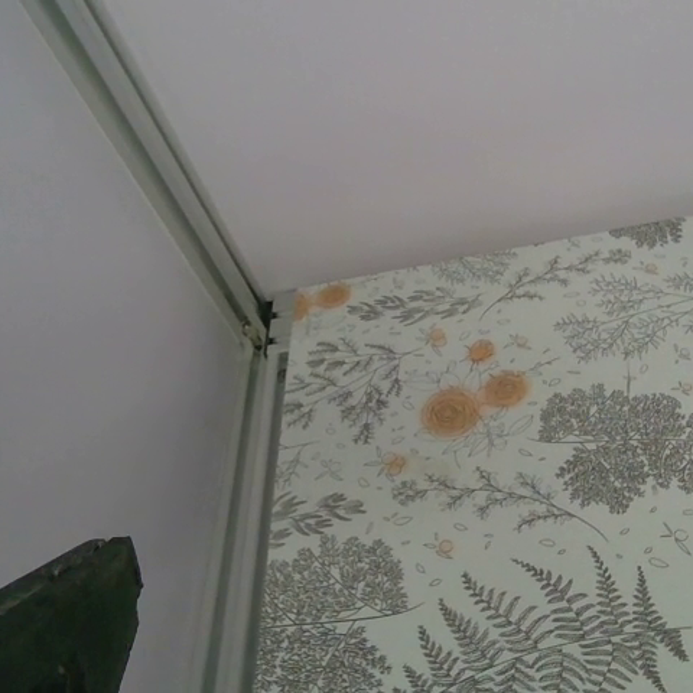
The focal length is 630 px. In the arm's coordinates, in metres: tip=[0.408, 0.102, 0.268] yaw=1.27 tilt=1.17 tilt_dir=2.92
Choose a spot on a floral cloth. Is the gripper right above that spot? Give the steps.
Floral cloth: at (589, 403)
Going straight down, the gripper lands: below the image
Gap right in the image ≈ 0.059 m
Gap up in the image ≈ 0.205 m
Image right, in the arm's axes = (cos(yaw), sin(yaw)) = (cos(1.27), sin(1.27)) = (0.296, 0.955)
Image up, in the arm's axes = (-sin(yaw), cos(yaw)) = (-0.955, 0.296)
Move = gap right · image right + gap up · image up = 0.059 · (0.296, 0.955) + 0.205 · (-0.955, 0.296) = (-0.178, 0.117) m
New position = tip + move = (0.408, 0.102) + (-0.178, 0.117) = (0.230, 0.219) m
Length of the move = √((-0.178)² + 0.117²) = 0.213 m
Lined up (within 0.02 m)? 0.213 ≥ 0.02, so no
